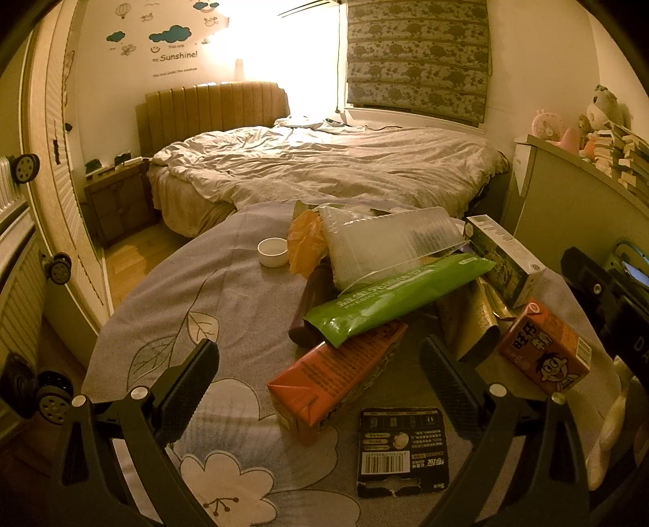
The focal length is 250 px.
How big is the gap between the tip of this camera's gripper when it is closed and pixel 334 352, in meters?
0.014

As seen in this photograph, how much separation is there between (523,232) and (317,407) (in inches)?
29.40

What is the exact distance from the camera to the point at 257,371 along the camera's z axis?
17.1 cm

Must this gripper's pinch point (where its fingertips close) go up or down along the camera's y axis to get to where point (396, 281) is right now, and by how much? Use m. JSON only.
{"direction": "up", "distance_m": 0.028}

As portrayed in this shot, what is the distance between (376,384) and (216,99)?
2450 mm

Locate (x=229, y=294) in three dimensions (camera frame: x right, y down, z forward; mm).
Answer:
(-88, 22, 234)

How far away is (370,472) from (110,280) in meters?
1.571

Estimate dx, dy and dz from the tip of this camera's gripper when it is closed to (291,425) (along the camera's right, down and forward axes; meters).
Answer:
(-0.015, 0.054, -0.007)

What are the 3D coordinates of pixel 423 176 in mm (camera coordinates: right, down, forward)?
(392, -355, 829)

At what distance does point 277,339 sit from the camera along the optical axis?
0.642 ft

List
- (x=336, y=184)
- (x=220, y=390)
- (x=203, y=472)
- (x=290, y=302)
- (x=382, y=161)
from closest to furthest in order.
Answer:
(x=203, y=472) < (x=220, y=390) < (x=290, y=302) < (x=336, y=184) < (x=382, y=161)

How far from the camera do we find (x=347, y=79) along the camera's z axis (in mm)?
1731

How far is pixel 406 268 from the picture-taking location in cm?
18.0

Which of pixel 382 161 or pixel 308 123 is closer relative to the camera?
pixel 382 161

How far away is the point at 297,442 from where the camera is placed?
12.8cm

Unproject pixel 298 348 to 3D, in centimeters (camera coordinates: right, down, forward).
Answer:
(-1.5, 6.0, 18.8)

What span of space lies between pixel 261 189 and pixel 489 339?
620 millimetres

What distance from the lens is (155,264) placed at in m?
1.188

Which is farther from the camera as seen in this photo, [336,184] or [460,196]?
[460,196]

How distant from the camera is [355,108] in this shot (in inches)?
72.53

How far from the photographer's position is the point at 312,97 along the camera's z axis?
6.855 ft

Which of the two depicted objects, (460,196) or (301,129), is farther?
(301,129)

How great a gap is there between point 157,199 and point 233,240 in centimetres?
147.7

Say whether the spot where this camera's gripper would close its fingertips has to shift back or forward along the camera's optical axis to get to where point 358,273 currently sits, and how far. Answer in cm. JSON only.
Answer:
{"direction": "forward", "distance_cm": 4.7}

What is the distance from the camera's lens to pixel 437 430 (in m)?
0.126

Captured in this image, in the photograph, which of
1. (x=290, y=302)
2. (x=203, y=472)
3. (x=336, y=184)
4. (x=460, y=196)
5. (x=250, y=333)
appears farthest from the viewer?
(x=460, y=196)

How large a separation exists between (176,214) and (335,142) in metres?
1.200
